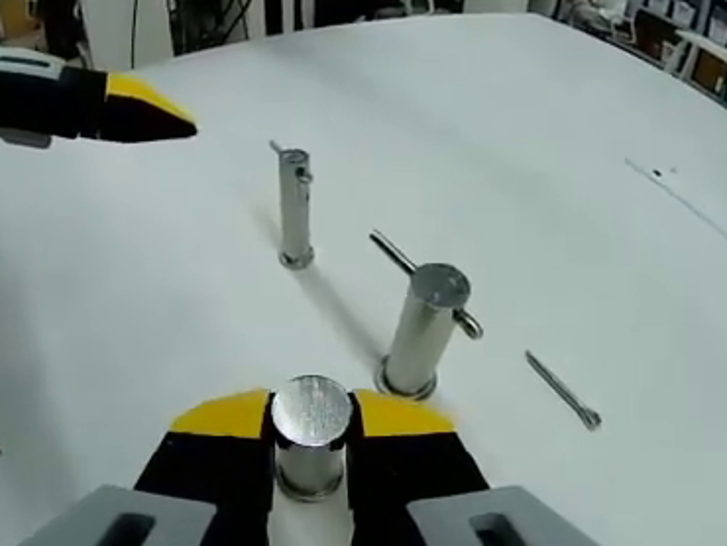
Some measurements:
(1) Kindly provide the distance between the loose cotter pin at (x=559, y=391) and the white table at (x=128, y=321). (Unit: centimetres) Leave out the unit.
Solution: 20.6
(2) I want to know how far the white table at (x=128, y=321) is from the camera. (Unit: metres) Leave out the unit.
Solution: 0.177
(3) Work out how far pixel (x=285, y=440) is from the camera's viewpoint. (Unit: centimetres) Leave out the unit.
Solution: 9.8
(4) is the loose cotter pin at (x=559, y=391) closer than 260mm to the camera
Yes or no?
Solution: Yes
